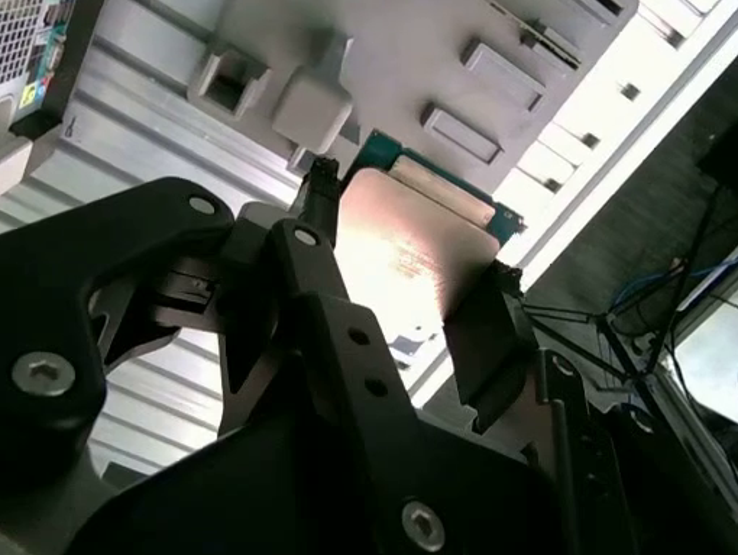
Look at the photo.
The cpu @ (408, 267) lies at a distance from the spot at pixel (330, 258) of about 0.044 metres.
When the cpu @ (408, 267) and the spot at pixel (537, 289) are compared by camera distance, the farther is the spot at pixel (537, 289).
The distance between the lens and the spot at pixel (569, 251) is 1.432 metres.
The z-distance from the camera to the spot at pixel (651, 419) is 0.114 metres.
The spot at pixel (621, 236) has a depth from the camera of 1.408 metres.
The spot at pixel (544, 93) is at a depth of 0.372 metres.
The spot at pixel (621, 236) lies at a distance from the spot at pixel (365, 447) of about 1.481 metres.
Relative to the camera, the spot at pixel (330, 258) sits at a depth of 0.107 metres.
